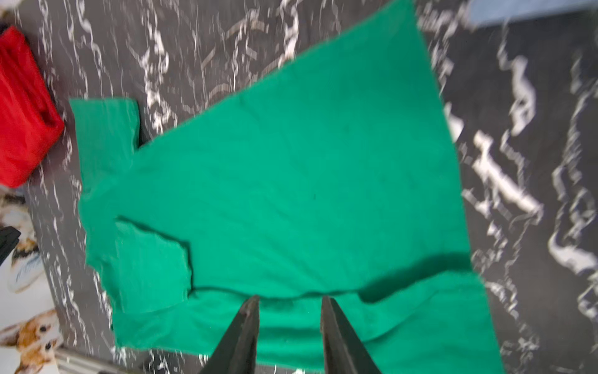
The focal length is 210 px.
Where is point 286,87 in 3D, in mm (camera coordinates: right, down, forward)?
(-4, -105, 232)

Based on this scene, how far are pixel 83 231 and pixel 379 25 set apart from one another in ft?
2.000

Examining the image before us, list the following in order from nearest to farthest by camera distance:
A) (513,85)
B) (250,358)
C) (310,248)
(250,358) < (513,85) < (310,248)

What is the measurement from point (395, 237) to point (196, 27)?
1.088 feet

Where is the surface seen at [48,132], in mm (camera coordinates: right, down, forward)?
(-450, -100, 389)

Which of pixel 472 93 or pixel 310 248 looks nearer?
pixel 472 93

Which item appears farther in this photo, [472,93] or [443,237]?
[443,237]

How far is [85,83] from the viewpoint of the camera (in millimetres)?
363

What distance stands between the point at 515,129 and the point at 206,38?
0.329 meters

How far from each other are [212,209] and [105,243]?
28.0 centimetres

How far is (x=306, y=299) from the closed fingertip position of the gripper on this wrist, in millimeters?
181

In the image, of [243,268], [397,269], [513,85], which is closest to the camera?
[513,85]

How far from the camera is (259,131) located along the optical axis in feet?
0.825

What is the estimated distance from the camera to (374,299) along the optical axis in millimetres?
232

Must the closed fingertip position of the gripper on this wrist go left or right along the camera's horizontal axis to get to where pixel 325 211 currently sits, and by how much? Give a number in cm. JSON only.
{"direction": "right", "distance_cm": 3.9}

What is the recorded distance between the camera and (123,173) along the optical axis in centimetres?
35.8

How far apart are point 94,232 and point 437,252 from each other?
0.570 meters

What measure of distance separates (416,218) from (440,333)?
11.3 centimetres

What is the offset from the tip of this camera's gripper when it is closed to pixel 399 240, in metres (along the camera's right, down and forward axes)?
(0.111, -0.002, 0.117)

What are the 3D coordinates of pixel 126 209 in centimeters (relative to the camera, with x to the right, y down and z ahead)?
(-28.8, 3.3, 36.9)

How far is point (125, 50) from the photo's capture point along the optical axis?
0.317 metres

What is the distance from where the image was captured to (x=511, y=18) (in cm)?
16.1

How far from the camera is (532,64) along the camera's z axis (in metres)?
0.161

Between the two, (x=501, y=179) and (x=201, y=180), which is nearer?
(x=501, y=179)

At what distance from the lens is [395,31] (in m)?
0.189

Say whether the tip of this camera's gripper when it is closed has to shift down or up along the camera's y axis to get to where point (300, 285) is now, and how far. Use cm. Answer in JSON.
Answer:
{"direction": "down", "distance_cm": 6.2}

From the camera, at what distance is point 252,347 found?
0.071 m
